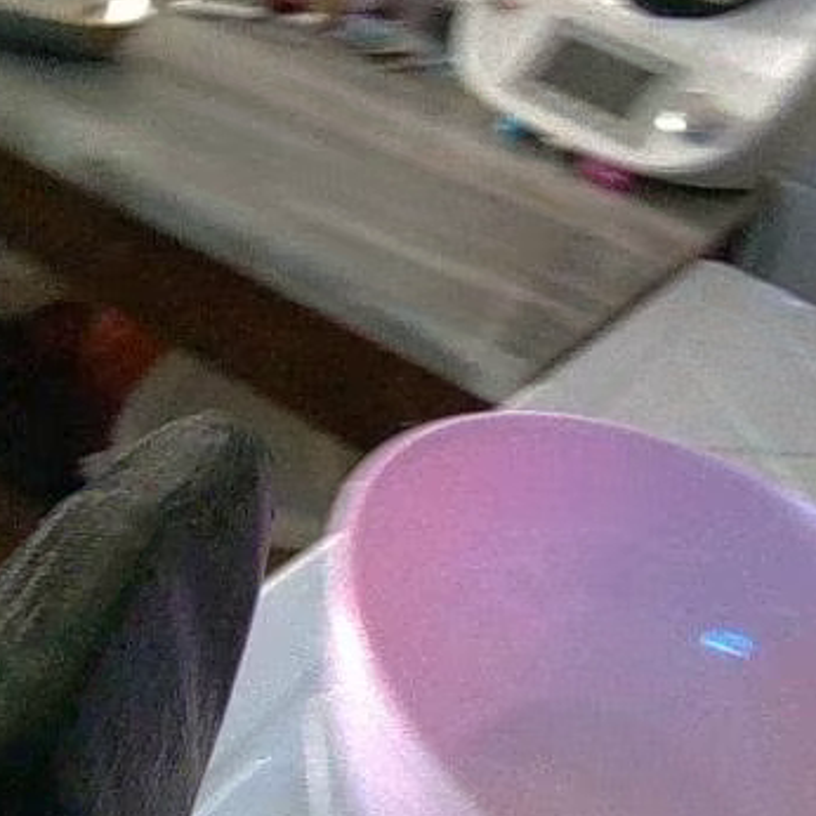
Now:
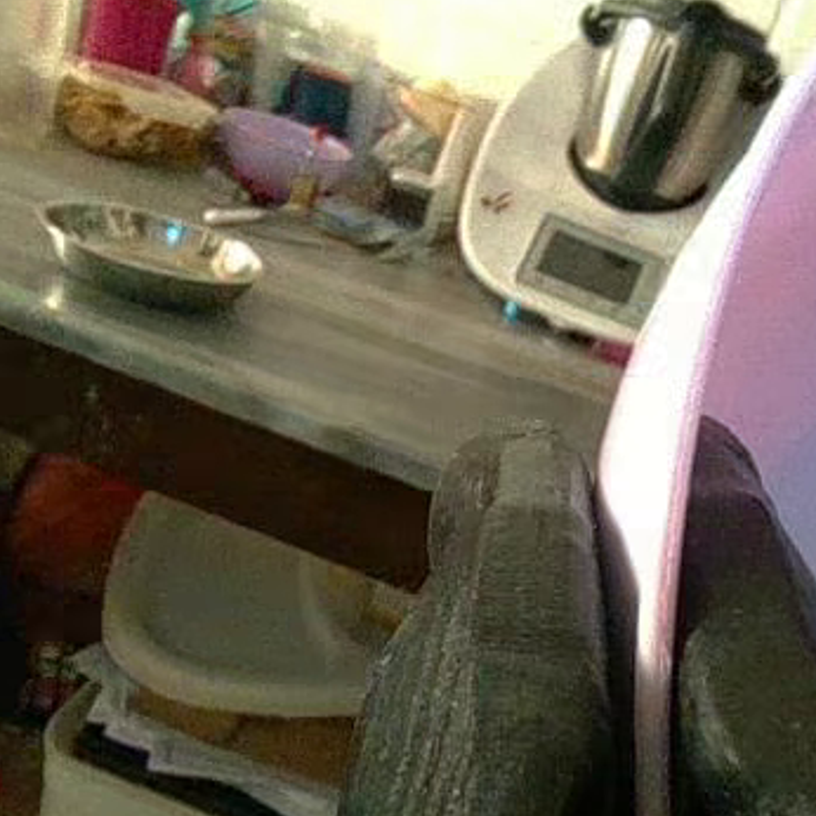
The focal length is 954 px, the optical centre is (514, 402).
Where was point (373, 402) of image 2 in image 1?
[186, 150]
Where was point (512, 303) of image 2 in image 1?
[508, 116]
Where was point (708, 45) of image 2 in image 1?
out of view
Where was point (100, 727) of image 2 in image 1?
hidden
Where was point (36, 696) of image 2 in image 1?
hidden
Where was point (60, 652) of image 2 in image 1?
hidden
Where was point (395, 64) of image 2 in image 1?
out of view
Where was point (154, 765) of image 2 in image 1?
hidden
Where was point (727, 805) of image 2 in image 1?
on the gripper
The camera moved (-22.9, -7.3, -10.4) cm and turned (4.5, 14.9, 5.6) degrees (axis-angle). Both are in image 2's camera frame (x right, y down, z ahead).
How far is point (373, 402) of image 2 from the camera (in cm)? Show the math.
Same point in image 1: (186, 150)
Lens distortion: small
Corrected for the turn = (186, 150) rotated by (-4.5, -14.9, -5.6) degrees = (-141, 250)
Parallax in x = -141 - 373 = -514 px
Pixels from centre = -141 - 514 = -655 px
Depth = (focal length × move right - pixels from centre × move ahead) / parallax = (954 × (-22.9) - (-655) × (-10.4)) / (-514) = (-21846.6 - 6812) / (-514) = -28658.6 / (-514) = 55.8 cm
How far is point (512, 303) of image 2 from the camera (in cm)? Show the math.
Same point in image 1: (508, 116)
Lens distortion: small
Corrected for the turn = (508, 116) rotated by (-4.5, -14.9, -5.6) degrees = (231, 201)
Parallax in x = 231 - 512 = -281 px
Pixels from centre = 231 - 514 = -283 px
Depth = (focal length × move right - pixels from centre × move ahead) / parallax = (954 × (-22.9) - (-283) × (-10.4)) / (-281) = (-21846.6 - 2943.2) / (-281) = -24789.8 / (-281) = 88.2 cm
